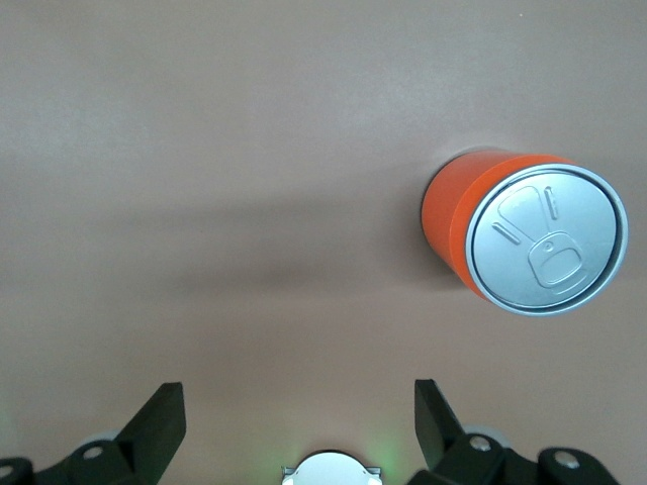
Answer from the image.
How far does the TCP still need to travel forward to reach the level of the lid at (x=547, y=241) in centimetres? The lid at (x=547, y=241): 24.6 centimeters.
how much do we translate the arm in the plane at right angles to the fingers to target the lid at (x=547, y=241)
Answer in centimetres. Shift 24.5 centimeters right and 3.3 centimeters up.
